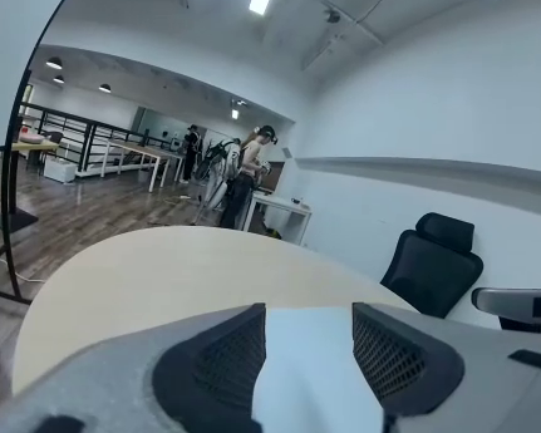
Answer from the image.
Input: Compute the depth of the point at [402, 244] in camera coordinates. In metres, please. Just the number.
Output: 1.00
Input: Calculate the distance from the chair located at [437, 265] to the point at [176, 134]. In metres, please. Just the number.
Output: 5.70
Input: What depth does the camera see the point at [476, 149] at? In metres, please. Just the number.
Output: 0.61
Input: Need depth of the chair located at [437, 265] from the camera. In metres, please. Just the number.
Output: 0.76
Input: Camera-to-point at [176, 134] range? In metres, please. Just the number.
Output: 4.68
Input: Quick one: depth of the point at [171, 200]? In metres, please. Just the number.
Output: 3.52
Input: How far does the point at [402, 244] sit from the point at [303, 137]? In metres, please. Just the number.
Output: 2.70
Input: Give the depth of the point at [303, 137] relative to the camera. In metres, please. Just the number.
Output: 3.17
